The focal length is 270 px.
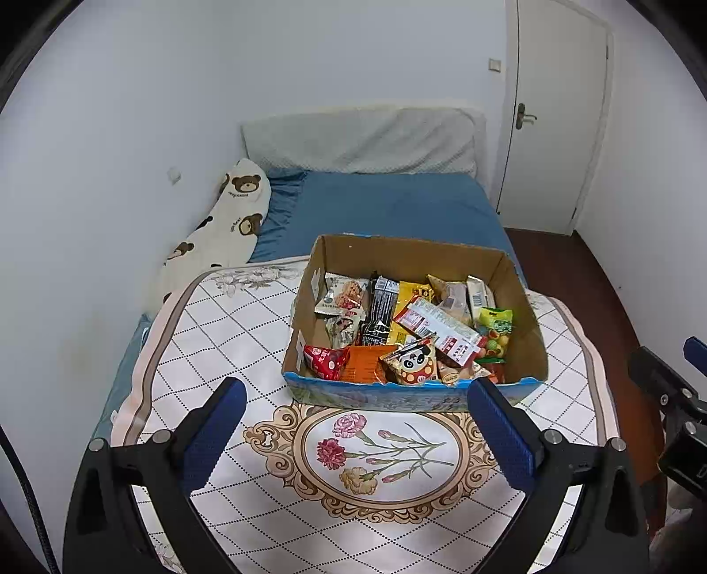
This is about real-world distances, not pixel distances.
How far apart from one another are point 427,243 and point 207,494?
0.531 m

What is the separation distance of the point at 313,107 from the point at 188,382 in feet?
5.491

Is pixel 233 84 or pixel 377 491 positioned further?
pixel 233 84

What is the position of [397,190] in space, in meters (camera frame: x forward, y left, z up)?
(1.422, -0.229, 0.606)

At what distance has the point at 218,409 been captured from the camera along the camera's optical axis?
82 millimetres

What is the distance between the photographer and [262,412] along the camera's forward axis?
0.363 metres

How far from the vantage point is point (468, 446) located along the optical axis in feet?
1.082

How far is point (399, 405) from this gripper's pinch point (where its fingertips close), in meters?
0.238

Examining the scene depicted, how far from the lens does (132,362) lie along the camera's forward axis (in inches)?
28.31

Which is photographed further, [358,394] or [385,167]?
[385,167]

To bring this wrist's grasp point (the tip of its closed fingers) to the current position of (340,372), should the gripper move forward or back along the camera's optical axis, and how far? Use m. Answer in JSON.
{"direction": "forward", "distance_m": 0.231}

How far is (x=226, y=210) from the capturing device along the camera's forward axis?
123.8 centimetres

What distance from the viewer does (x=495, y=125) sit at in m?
1.321

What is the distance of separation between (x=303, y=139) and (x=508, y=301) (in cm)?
160.7

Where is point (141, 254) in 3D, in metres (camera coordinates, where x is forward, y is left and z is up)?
(0.840, 0.878, 0.181)

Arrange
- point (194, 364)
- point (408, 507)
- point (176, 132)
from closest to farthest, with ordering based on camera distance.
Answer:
point (408, 507) → point (194, 364) → point (176, 132)

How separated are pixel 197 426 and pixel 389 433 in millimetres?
328

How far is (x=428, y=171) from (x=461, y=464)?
1.672m

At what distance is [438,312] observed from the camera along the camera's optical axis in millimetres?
403

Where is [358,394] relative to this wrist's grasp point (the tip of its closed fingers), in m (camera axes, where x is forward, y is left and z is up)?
(0.179, -0.003, -0.078)

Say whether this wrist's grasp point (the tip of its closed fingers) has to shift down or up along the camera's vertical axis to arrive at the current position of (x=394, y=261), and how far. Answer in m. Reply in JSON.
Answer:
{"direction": "up", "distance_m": 0.101}

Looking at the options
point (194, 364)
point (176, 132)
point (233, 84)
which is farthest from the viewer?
point (233, 84)

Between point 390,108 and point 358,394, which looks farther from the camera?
point 390,108

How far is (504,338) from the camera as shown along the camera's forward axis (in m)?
0.378

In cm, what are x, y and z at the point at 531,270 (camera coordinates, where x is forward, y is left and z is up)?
(157.2, -120.0, 19.5)

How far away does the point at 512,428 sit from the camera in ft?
0.233

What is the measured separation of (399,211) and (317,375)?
1086 mm
